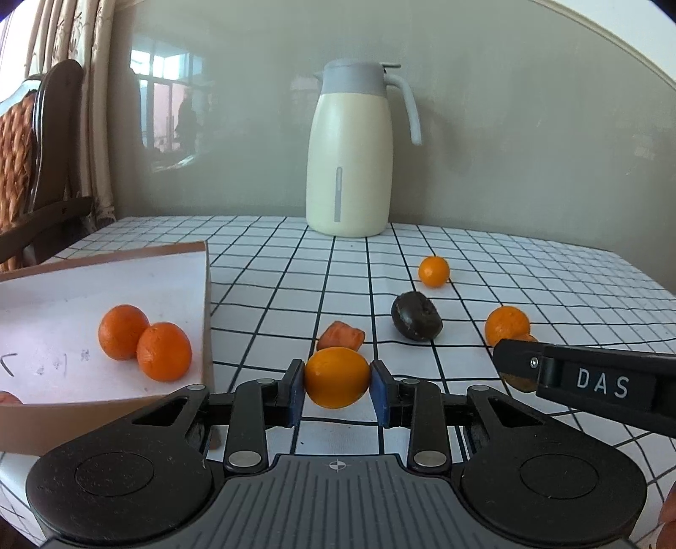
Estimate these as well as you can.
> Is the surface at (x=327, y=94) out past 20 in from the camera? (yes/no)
No
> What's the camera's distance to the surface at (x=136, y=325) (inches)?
7.3 in
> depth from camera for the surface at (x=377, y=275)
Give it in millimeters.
359 mm
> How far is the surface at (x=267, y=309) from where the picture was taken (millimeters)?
282 mm
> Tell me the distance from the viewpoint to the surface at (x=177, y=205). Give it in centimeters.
59.9 cm
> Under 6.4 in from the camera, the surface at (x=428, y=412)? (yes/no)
Yes
